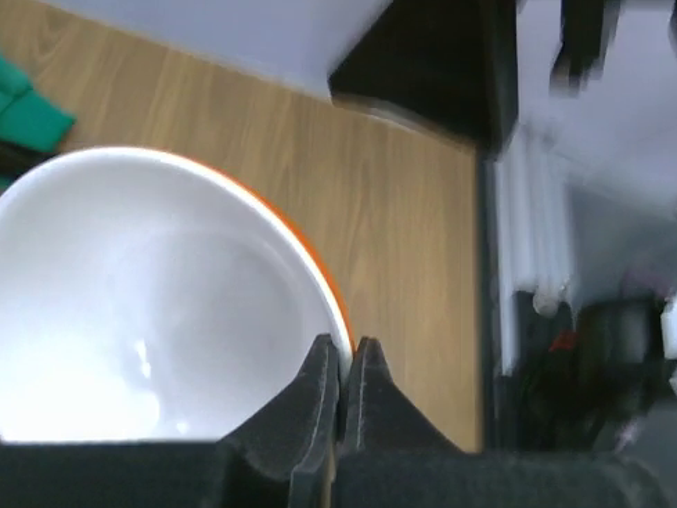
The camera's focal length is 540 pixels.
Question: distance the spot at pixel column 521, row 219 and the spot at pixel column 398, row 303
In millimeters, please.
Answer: ~189 mm

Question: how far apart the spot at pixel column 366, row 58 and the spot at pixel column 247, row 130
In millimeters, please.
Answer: Estimated: 321 mm.

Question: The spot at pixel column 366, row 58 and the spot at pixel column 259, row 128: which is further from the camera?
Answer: The spot at pixel column 259, row 128 is the farther one.

